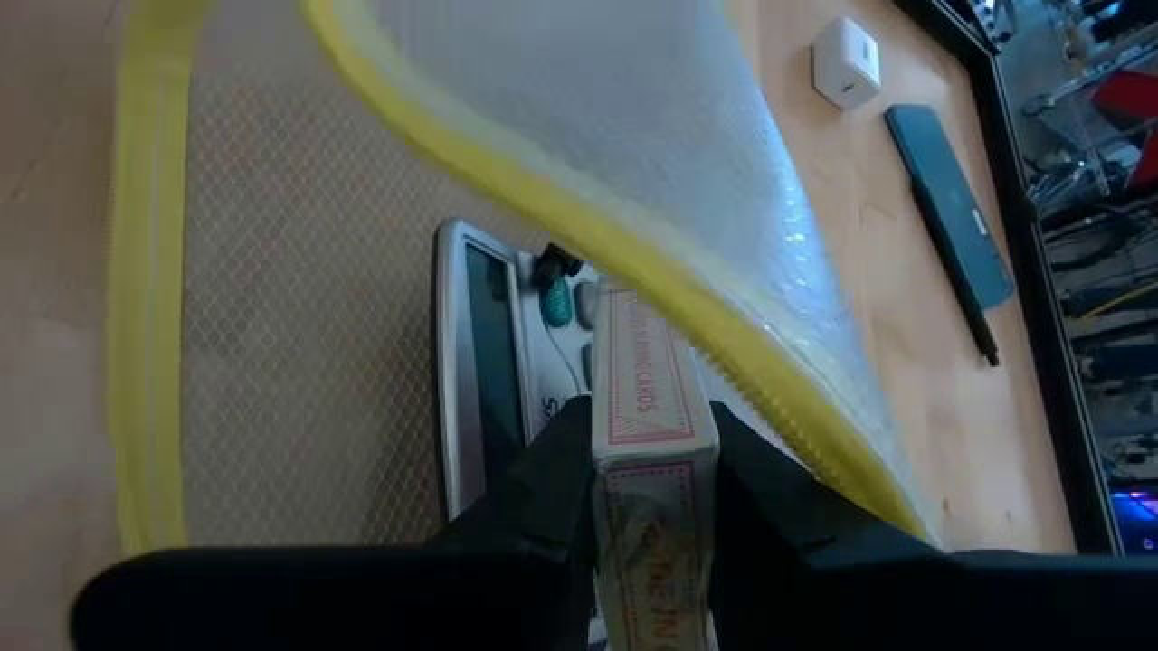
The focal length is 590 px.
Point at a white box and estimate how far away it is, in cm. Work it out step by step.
Position in the image: (654, 425)
Edge pixels: (596, 465), (715, 465)
Span in pixels = 715 - 596 = 119 px
Physical span ≈ 1.6 cm
Depth = focal length × physical span / span in pixels = 590 × 1.6 / 119 = 7.9 cm
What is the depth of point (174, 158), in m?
0.16
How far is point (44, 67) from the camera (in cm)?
15.5
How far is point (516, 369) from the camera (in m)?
0.17
